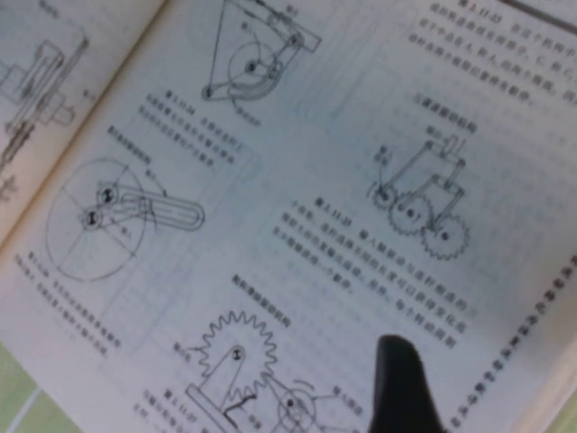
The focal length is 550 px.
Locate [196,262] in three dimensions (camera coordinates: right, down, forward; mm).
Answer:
(-30, 11, 180)

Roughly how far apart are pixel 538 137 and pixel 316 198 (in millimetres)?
67

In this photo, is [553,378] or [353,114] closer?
[553,378]

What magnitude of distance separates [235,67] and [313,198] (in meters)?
0.055

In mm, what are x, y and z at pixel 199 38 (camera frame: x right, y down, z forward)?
(-31, -68, 196)

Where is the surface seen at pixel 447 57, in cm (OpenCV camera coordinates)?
(4.9, -5.2, 16.9)

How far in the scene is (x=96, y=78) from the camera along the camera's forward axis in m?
0.197

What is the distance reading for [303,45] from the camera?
7.22 inches

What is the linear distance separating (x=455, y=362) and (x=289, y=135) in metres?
0.086

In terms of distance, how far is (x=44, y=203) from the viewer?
204 mm

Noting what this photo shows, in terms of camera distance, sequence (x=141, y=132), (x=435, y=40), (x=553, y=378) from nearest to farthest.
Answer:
(x=553, y=378)
(x=435, y=40)
(x=141, y=132)

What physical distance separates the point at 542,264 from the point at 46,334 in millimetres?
163

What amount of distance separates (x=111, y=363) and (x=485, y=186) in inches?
5.18

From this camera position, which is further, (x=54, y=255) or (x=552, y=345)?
(x=54, y=255)

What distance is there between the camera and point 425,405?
0.285ft

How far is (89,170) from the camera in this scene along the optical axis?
0.200 metres

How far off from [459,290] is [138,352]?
0.104m

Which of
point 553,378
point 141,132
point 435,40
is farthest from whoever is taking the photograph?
point 141,132

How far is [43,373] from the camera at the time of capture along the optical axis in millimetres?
192

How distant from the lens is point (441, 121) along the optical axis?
166 millimetres

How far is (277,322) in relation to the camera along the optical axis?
0.169 metres

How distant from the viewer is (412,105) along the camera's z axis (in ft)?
0.555

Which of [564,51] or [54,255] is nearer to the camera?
[564,51]
